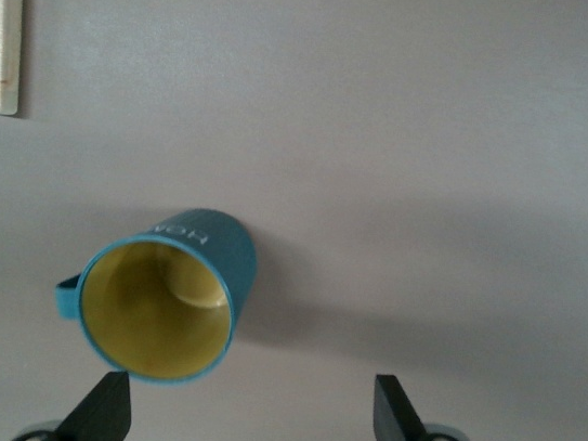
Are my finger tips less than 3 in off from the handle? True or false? False
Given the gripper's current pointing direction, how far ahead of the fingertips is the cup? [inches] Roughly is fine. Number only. 5
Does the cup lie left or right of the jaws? left
